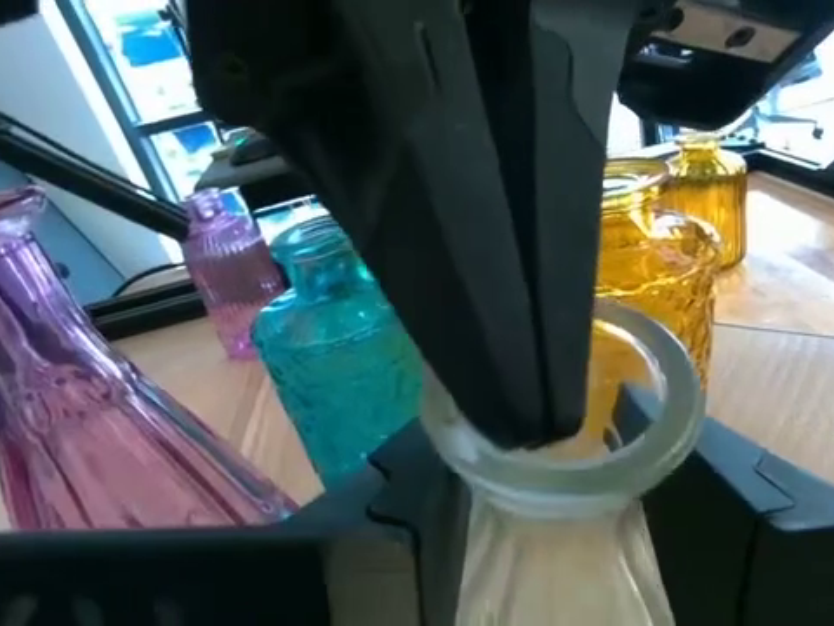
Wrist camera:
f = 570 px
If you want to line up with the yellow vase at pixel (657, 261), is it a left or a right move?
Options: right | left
right
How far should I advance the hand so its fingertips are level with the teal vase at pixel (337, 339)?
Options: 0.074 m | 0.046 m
0.046 m
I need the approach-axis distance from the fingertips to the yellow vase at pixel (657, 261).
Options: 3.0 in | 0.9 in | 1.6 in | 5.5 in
3.0 in
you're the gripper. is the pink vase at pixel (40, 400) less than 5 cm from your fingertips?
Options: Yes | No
No
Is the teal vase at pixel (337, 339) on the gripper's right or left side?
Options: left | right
left
